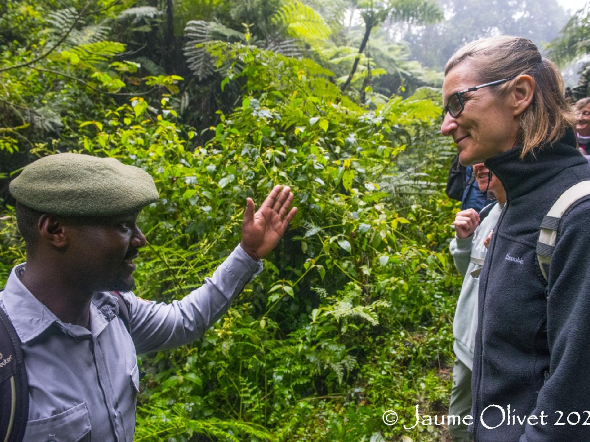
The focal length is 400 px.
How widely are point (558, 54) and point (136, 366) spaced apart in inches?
281

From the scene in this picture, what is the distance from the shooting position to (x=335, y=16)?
7.46 metres

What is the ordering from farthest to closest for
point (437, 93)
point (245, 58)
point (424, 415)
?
point (437, 93) > point (245, 58) > point (424, 415)

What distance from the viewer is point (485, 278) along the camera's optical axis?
1432mm

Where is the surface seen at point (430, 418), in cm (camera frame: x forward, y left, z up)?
(274, -93, -136)

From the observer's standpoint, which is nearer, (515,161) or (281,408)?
(515,161)

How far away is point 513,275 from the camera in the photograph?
1258 millimetres

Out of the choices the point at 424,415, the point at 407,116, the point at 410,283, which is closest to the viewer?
the point at 424,415

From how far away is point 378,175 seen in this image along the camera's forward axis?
413 centimetres

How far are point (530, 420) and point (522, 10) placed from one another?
3173cm

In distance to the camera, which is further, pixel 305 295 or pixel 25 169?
pixel 305 295

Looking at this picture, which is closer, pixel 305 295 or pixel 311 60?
pixel 305 295

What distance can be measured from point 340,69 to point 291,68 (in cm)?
460

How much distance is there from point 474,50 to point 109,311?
64.7 inches

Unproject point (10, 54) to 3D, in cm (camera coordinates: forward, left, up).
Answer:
(545, 379, 222)

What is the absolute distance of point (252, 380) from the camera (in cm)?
312

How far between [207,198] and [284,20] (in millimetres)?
4186

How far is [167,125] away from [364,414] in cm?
311

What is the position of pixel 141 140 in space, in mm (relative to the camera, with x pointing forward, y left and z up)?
(3831, 1447, 762)

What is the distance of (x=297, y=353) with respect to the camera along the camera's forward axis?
3110 millimetres

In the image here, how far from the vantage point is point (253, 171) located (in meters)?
3.32

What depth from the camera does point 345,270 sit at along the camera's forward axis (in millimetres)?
3471

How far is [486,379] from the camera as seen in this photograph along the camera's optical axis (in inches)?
52.4
